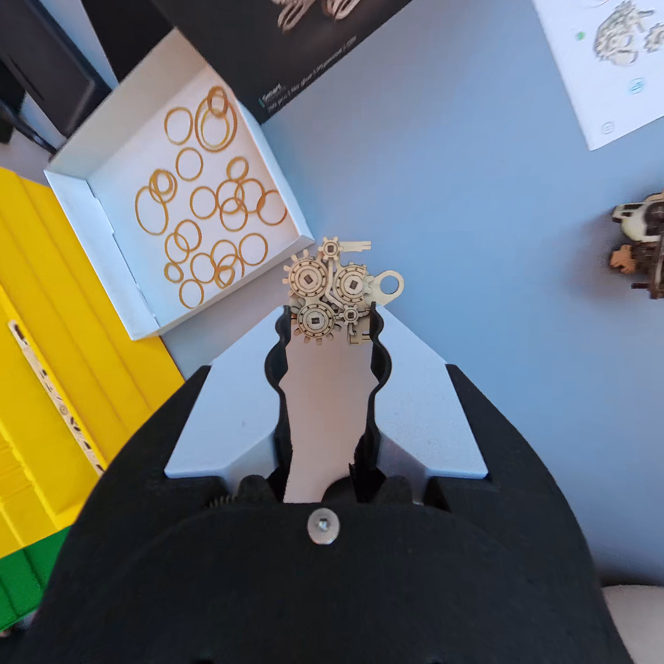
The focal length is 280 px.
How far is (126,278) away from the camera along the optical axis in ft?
0.895

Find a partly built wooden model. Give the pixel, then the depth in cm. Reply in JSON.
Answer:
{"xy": [643, 247], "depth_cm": 16.0}

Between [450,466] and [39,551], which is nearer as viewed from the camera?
[450,466]

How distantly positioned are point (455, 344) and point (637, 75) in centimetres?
18.9

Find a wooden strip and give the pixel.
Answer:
(53, 395)

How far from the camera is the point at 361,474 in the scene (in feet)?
0.818

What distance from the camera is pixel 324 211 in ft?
0.737

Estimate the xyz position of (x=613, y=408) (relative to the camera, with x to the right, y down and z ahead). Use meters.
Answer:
(0.197, 0.054, 0.195)

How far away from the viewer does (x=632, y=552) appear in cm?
20.6

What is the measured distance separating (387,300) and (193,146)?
8.90 inches

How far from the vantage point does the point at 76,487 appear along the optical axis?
0.316 metres

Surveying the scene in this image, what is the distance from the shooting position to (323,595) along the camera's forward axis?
0.139 feet

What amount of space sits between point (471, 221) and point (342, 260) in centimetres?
9.8

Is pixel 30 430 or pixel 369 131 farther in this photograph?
pixel 30 430

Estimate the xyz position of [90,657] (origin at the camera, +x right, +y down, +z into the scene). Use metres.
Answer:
(-0.032, 0.044, 0.037)

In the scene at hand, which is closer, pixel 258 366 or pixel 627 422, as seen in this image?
pixel 258 366

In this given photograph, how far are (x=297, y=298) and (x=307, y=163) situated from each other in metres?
0.133

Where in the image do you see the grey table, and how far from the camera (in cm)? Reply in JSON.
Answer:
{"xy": [485, 233], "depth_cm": 19.9}

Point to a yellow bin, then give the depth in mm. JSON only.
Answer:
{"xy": [72, 287], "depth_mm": 226}

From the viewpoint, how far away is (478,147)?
191mm

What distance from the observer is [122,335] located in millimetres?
247
